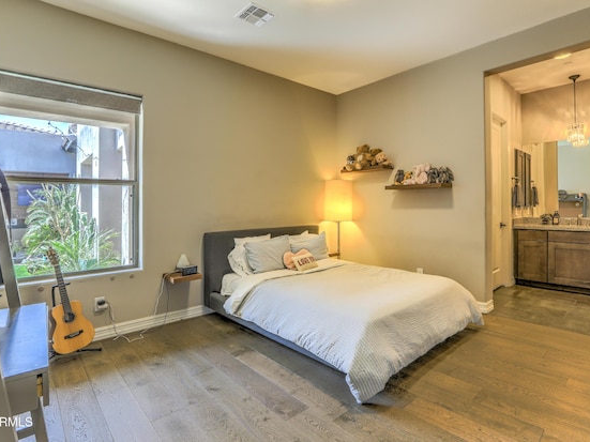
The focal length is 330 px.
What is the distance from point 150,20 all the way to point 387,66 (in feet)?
8.86

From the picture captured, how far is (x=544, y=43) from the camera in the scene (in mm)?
3135

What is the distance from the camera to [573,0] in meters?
2.77

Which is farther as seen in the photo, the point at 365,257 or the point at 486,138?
the point at 365,257

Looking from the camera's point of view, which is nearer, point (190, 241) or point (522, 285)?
point (190, 241)

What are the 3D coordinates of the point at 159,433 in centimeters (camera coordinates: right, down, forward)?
(-74, 116, 181)

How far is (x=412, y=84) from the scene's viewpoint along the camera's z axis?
4.18 m

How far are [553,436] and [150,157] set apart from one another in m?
3.68

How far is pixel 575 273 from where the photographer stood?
442 centimetres

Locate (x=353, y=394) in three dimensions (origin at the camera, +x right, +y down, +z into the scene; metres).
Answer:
(0.36, 1.07, 2.02)

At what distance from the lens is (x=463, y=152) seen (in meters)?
3.75

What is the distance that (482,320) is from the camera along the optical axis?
313cm

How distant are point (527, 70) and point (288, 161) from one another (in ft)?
10.9

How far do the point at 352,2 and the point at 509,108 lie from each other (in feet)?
10.9

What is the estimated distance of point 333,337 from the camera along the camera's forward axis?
7.36 feet

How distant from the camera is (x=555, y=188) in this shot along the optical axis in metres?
5.05

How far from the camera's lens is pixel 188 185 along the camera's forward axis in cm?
360

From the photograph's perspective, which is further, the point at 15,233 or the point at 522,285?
the point at 522,285

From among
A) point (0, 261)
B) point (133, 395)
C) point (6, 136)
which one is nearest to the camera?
point (0, 261)

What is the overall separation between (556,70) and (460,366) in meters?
4.12

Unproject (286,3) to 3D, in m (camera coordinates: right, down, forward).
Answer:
(-0.07, -1.85, 2.81)

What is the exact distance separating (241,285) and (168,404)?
1282 mm

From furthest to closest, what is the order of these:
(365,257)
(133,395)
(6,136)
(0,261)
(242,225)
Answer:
(365,257), (242,225), (6,136), (133,395), (0,261)
